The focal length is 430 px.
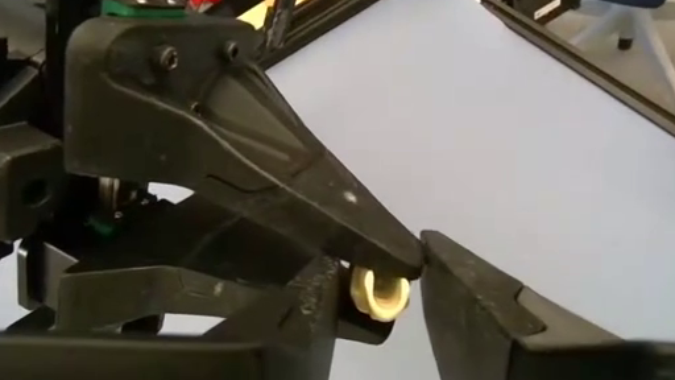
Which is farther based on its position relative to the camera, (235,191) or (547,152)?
(547,152)

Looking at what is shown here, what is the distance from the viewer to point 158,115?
0.082 m

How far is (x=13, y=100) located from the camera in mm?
93

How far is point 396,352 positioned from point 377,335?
8.45 inches

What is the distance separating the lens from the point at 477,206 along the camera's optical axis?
0.331m

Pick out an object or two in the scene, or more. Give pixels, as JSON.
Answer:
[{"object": "small white ring-shaped trinket", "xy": [379, 293]}]

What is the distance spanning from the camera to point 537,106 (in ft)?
1.193

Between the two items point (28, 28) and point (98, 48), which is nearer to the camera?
point (98, 48)

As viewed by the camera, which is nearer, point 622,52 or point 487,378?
point 487,378

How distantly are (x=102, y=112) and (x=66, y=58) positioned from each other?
1.1cm

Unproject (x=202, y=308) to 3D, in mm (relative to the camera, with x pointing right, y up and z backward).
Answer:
(-32, -28, -101)

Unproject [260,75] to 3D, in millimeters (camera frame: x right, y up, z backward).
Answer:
(-21, 31, -115)

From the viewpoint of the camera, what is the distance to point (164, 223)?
11.6cm

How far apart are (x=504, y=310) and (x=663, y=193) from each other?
0.964 feet

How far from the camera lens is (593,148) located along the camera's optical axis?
32.3 centimetres

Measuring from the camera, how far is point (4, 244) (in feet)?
0.341

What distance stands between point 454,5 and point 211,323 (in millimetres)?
415

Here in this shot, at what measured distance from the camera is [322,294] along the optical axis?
7.1cm
